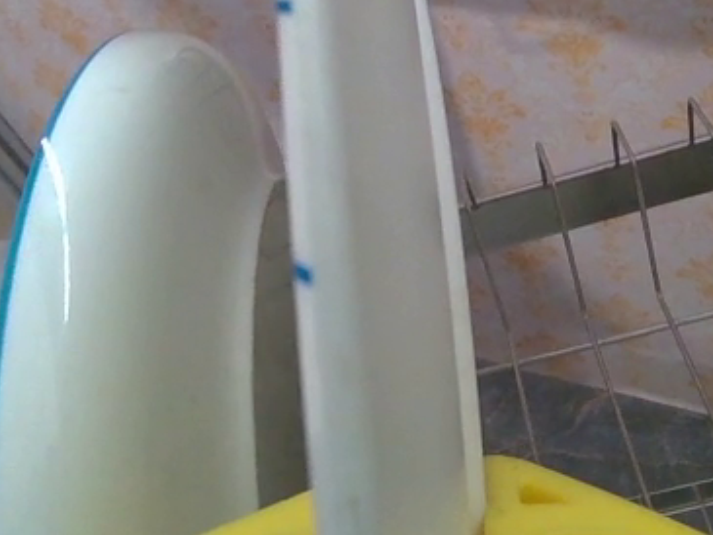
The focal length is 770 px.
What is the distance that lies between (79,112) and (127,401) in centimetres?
4.8

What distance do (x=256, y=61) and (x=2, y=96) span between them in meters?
0.366

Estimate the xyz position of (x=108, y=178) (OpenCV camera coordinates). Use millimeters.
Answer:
(-36, -13, 115)

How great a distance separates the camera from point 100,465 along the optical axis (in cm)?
9.8

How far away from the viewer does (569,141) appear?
43.6 centimetres

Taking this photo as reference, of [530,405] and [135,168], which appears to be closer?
[135,168]

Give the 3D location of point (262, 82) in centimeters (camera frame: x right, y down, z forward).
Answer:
(-6.6, -13.2, 54.6)

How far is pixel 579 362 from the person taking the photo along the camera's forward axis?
0.612 meters

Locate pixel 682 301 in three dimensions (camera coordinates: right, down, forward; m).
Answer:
(0.217, 0.023, 0.491)

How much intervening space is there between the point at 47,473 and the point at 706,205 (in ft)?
1.332

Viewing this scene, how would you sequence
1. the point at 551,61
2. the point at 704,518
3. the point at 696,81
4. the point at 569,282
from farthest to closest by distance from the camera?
the point at 569,282, the point at 704,518, the point at 551,61, the point at 696,81

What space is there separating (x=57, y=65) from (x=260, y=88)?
0.747 feet

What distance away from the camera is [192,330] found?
0.385ft

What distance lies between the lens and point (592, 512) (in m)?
0.074

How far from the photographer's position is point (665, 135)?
395mm

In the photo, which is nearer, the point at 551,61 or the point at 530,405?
the point at 551,61

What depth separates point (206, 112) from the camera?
0.483 ft

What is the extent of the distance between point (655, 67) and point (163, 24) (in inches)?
13.88

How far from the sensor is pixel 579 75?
1.297 feet

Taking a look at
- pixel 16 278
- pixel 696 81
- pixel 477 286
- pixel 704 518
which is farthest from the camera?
pixel 477 286

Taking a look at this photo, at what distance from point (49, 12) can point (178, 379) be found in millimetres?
592

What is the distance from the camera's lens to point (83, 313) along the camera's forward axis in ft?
0.336

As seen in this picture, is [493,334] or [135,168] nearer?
[135,168]
